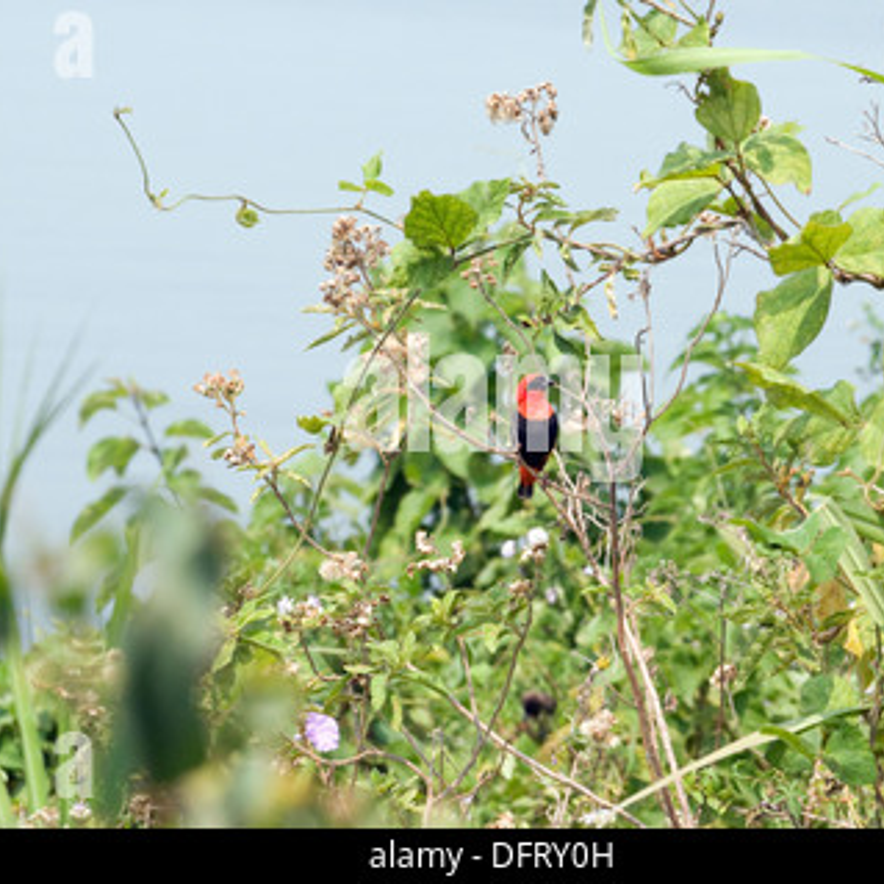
How long is it, the large green leaf at x=705, y=59?
A. 0.32 metres
B. 0.17 metres
B
Tell me the distance from the viewpoint to the large green leaf at x=705, y=59.
A. 2.91 metres
B. 1.95 metres
B
